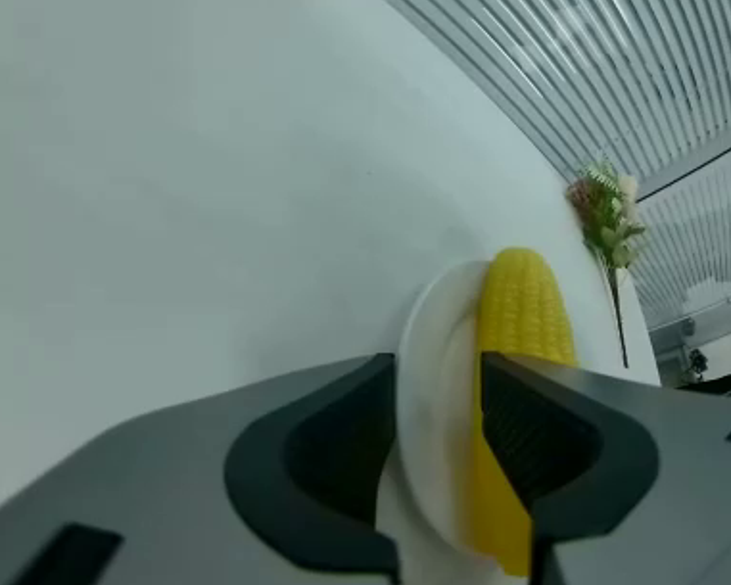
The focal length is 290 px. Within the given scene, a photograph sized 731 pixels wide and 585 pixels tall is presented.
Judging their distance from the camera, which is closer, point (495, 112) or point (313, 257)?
point (313, 257)

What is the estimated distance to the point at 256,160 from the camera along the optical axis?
0.365ft

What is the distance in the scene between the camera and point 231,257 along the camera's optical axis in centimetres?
9.8

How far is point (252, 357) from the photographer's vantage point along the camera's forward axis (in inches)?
3.70

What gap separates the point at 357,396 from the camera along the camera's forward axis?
8.5cm

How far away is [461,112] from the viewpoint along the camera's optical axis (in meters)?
0.23

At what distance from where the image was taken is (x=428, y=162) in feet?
0.58

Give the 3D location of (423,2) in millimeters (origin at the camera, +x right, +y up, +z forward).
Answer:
(49, 347, 236)

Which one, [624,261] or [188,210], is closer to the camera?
[188,210]

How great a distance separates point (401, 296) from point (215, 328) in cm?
7.5

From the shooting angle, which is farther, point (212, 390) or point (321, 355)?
point (321, 355)

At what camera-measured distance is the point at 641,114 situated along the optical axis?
0.26 m

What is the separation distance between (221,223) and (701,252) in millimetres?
1066

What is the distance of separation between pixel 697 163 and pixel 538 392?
65.6 cm

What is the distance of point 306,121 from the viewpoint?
130 mm

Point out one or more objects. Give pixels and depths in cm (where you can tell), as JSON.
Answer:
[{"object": "corn", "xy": [518, 305], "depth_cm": 12.3}, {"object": "plate", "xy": [424, 330]}]

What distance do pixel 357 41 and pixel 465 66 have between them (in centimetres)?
21.8

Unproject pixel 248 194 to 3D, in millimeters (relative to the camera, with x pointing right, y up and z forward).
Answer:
(-46, 35, 106)
